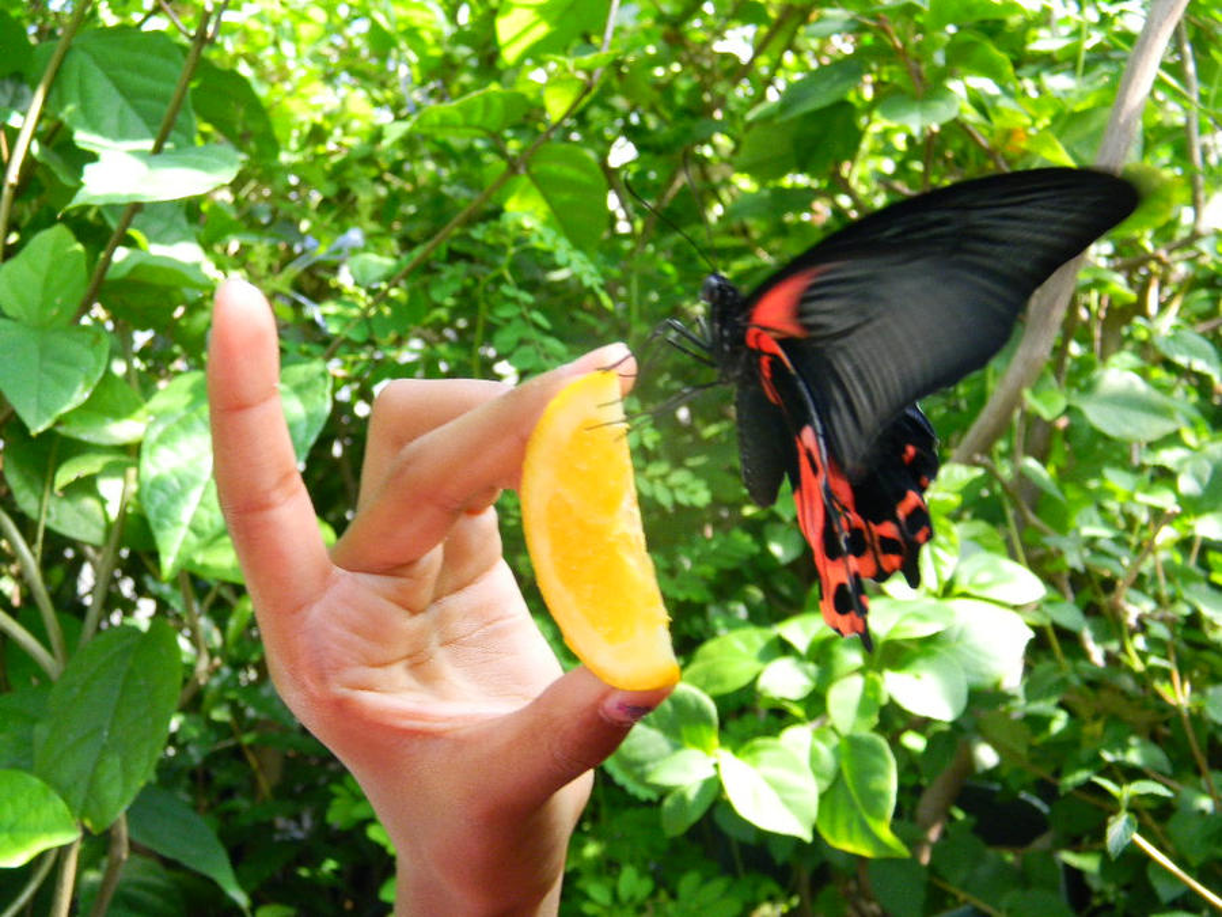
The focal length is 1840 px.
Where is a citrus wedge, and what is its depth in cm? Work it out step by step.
Position in the image: (594, 537)
Endpoints: (564, 390), (626, 689)
Span in the image = √((626 - 564)² + (689 - 390)²) = 305 px
True span ≈ 6.1 cm
Depth = focal length × true span / span in the image = 1840 × 6.1 / 305 = 36.8 cm
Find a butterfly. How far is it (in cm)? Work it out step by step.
Position in the image: (885, 356)
Endpoints: (771, 503), (1040, 169)
Span in the image = √((1040 - 771)² + (503 - 169)²) = 429 px
True span ≈ 9.1 cm
Depth = focal length × true span / span in the image = 1840 × 9.1 / 429 = 39.0 cm
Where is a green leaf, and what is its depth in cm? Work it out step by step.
Position in the image: (192, 458)
Endpoints: (148, 520), (303, 363)
Span in the image = √((303 - 148)² + (520 - 363)²) = 221 px
True span ≈ 6.6 cm
Depth = focal length × true span / span in the image = 1840 × 6.6 / 221 = 55.0 cm
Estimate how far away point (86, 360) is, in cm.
53.7
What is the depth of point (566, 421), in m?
0.370
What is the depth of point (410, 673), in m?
0.438
